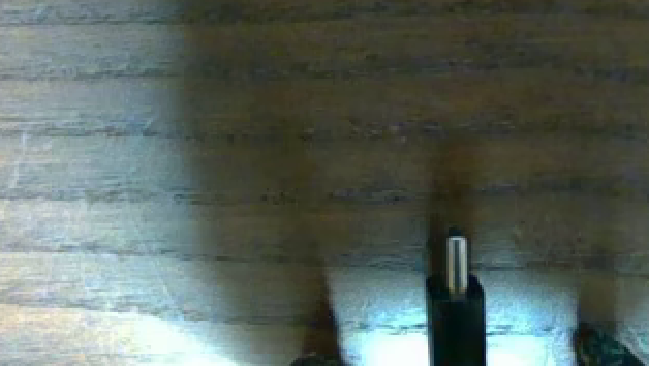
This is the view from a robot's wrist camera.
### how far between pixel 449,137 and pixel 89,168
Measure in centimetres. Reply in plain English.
4.5 centimetres or so.

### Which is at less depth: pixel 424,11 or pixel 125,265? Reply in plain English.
Pixel 424,11 is closer to the camera.

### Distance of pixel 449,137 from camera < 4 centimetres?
No

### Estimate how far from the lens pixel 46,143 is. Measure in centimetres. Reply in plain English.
It's roughly 8.9 centimetres from the lens.

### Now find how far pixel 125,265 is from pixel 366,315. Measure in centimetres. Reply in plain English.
approx 3.3 centimetres

